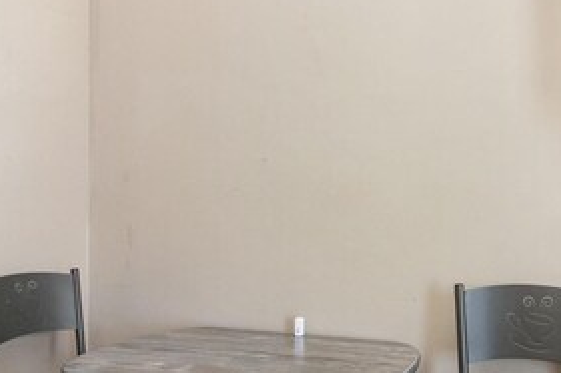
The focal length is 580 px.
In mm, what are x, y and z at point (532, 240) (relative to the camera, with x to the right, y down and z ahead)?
(740, 157, 1588)

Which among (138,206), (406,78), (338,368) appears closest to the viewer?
(338,368)

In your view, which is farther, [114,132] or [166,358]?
[114,132]

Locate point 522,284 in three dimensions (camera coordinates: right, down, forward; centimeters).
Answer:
(71, 28, 158)

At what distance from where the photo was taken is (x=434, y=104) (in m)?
1.74

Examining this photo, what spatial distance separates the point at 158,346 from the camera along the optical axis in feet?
5.86

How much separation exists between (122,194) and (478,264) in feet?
4.55

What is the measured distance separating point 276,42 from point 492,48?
739mm

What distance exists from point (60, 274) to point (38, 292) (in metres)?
0.10

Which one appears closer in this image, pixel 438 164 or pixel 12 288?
pixel 438 164

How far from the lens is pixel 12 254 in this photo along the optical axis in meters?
2.18

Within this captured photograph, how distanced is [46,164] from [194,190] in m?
0.57

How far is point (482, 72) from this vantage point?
1674 mm

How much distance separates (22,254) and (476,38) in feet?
5.66

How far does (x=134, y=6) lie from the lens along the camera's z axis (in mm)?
2351

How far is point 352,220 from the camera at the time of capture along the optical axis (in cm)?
187

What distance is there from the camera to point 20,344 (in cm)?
221

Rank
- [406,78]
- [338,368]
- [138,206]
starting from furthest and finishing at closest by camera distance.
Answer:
[138,206] → [406,78] → [338,368]

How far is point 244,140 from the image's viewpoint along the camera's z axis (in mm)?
2081

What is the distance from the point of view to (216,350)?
1.74 m

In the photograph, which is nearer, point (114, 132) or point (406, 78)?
point (406, 78)

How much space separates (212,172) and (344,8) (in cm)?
74

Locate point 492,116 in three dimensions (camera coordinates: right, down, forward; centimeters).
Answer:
(64, -21, 165)
